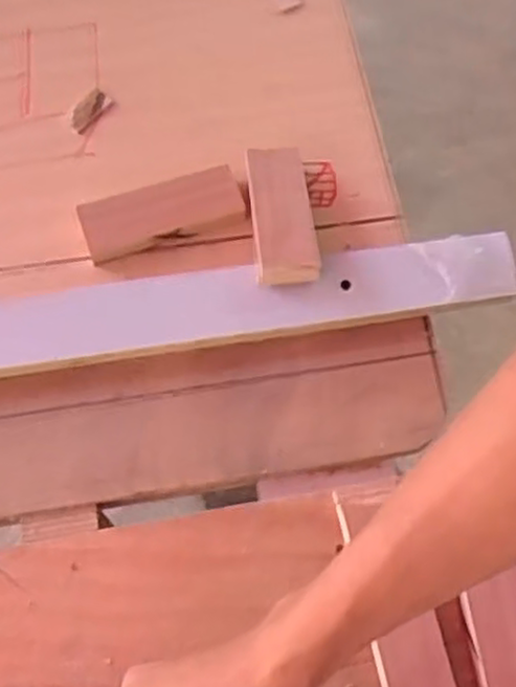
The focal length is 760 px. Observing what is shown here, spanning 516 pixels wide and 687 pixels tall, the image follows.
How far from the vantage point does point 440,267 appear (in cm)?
56.7

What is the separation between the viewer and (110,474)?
519mm

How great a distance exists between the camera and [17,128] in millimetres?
630

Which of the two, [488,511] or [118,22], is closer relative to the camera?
[488,511]

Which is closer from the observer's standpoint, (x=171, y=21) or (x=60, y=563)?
(x=60, y=563)

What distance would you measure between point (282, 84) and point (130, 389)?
0.29 metres

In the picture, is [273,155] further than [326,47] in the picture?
No

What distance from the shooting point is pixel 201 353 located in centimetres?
55.5

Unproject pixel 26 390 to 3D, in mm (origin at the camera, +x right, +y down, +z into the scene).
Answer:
(-162, 33, 539)

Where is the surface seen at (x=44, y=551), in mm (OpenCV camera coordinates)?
(-141, 138, 502)

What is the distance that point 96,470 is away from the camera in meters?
0.52

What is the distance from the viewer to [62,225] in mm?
601

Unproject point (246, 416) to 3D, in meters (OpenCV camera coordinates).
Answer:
(-0.008, 0.052, 0.536)

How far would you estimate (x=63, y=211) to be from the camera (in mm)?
605

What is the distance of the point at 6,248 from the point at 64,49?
0.620ft

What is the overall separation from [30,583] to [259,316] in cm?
23.7

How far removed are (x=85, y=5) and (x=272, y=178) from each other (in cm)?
24.7

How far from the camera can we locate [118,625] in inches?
19.19

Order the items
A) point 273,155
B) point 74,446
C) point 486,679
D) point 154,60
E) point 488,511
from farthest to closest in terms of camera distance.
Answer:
point 154,60, point 273,155, point 74,446, point 486,679, point 488,511

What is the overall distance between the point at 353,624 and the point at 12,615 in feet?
0.81

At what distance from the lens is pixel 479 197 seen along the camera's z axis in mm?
1463

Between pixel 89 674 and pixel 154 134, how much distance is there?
0.41m

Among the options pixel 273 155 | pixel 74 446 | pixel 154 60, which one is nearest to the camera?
pixel 74 446
